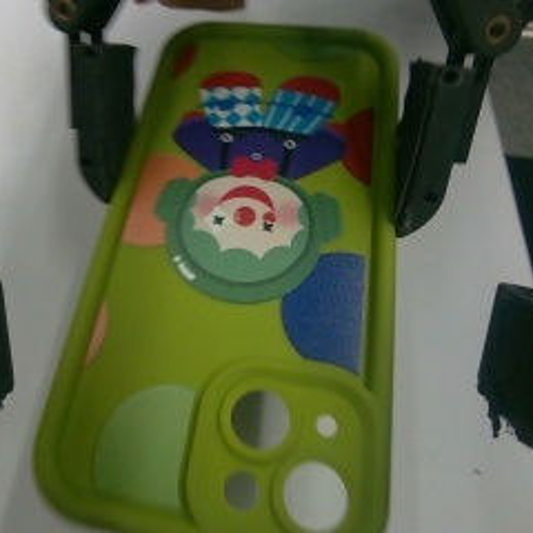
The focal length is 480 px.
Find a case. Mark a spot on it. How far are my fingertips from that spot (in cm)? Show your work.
Where the fingertips would meet: pixel (243, 298), depth ≈ 11.4 cm
Case: pixel (232, 334), depth ≈ 11.3 cm
Forward = object depth - fingertip depth = 11.3 - 11.4 = -0.1 cm
Right of the fingertips ≈ -0.3 cm
Down from the fingertips ≈ 0.8 cm
Total distance = √(forward² + right² + down²) = √((-0.1)² + (-0.3)² + 0.8²) = 0.9 cm
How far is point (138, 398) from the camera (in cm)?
10.7
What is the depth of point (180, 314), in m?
0.116
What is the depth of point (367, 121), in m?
0.136
